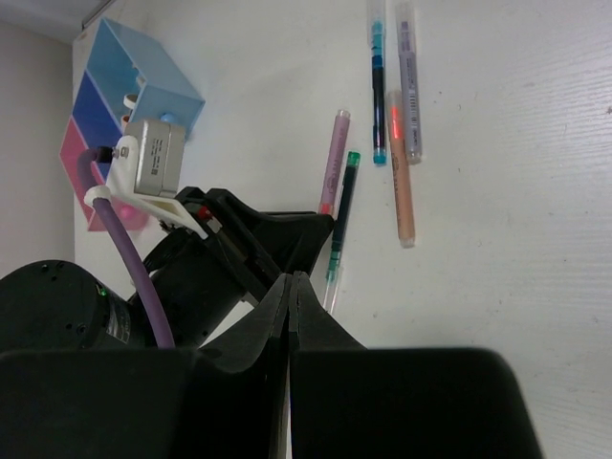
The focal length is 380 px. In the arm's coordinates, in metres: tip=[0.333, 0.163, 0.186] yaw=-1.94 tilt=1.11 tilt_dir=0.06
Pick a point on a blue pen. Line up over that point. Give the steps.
Blue pen: pixel (377, 13)
Where the gripper would land: (445, 271)
Offset right in the picture ≈ -0.041 m
Offset up in the picture ≈ 0.206 m
Picture right, in the arm's axes = (cos(yaw), sin(yaw)) = (cos(-1.94), sin(-1.94)) = (-0.361, -0.933)
Picture up, in the arm's axes = (-sin(yaw), cos(yaw)) = (0.933, -0.361)
Move = offset right × picture right + offset up × picture up = -0.041 × (-0.361, -0.933) + 0.206 × (0.933, -0.361) = (0.207, -0.036) m
New position = tip + move = (0.333, 0.163) + (0.207, -0.036) = (0.540, 0.127) m
Distance to move = √(0.207² + (-0.036)²) = 0.210 m
Lined up before the move (within 0.02 m)? 0.210 ≥ 0.02, so no
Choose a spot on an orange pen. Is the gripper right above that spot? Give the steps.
Orange pen: pixel (404, 212)
Where the gripper would land: (445, 271)
Offset right in the picture ≈ -0.024 m
Offset up in the picture ≈ 0.043 m
Picture right, in the arm's axes = (cos(yaw), sin(yaw)) = (cos(-1.94), sin(-1.94)) = (-0.361, -0.933)
Picture up, in the arm's axes = (-sin(yaw), cos(yaw)) = (0.933, -0.361)
Move = offset right × picture right + offset up × picture up = -0.024 × (-0.361, -0.933) + 0.043 × (0.933, -0.361) = (0.049, 0.007) m
New position = tip + move = (0.333, 0.163) + (0.049, 0.007) = (0.382, 0.170) m
Distance to move = √(0.049² + 0.007²) = 0.049 m
Lined up (within 0.02 m)? 0.049 ≥ 0.02, so no
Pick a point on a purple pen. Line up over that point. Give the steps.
Purple pen: pixel (342, 120)
Where the gripper would land: (445, 271)
Offset right in the picture ≈ -0.079 m
Offset up in the picture ≈ 0.128 m
Picture right, in the arm's axes = (cos(yaw), sin(yaw)) = (cos(-1.94), sin(-1.94)) = (-0.361, -0.933)
Picture up, in the arm's axes = (-sin(yaw), cos(yaw)) = (0.933, -0.361)
Move = offset right × picture right + offset up × picture up = -0.079 × (-0.361, -0.933) + 0.128 × (0.933, -0.361) = (0.148, 0.027) m
New position = tip + move = (0.333, 0.163) + (0.148, 0.027) = (0.481, 0.190) m
Distance to move = √(0.148² + 0.027²) = 0.150 m
Lined up before the move (within 0.02 m)? 0.150 ≥ 0.02, so no
